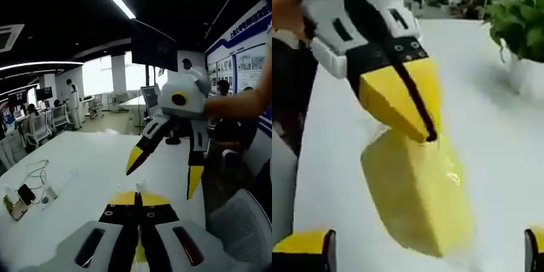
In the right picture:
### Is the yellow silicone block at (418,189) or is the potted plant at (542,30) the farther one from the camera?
potted plant

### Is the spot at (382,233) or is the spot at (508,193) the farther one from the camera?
spot at (508,193)

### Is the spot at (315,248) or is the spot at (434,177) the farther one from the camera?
spot at (434,177)

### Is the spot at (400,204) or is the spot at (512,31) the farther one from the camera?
spot at (512,31)

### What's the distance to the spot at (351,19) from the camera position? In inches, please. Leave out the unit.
6.3

